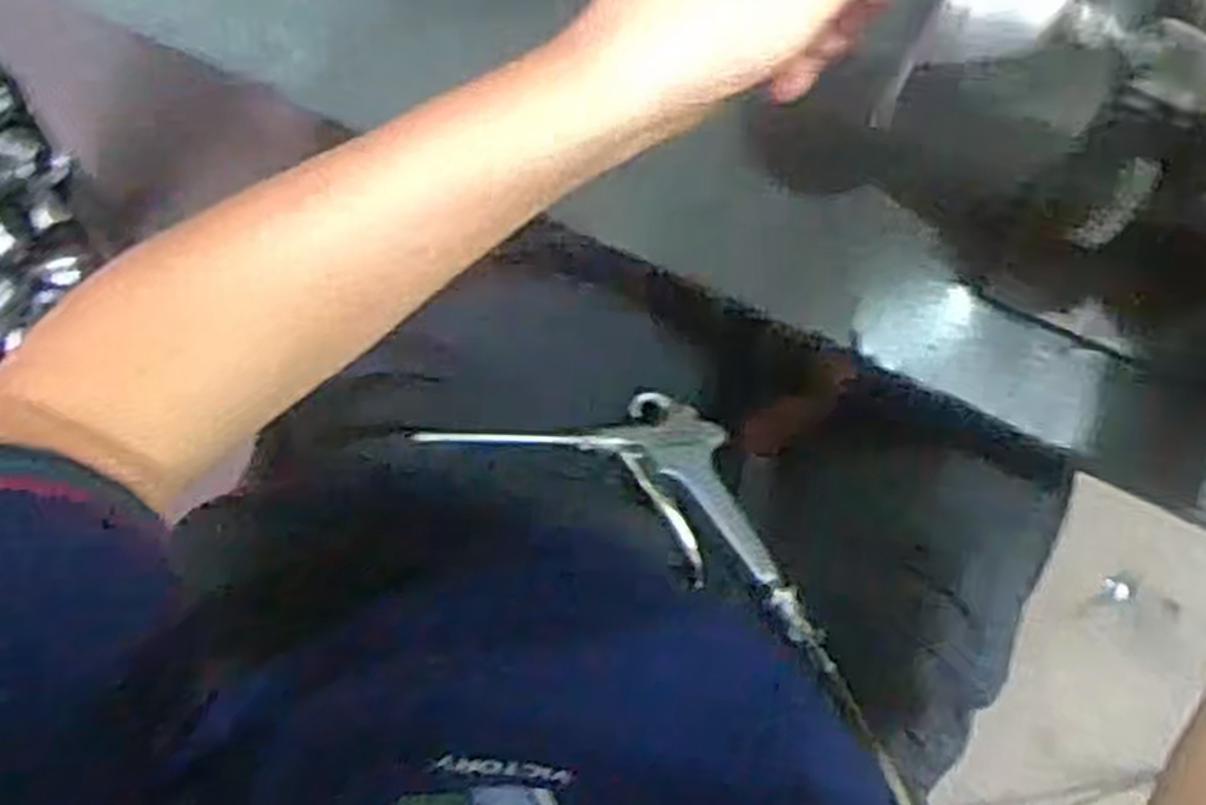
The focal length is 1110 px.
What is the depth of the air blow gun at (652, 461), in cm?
60.5
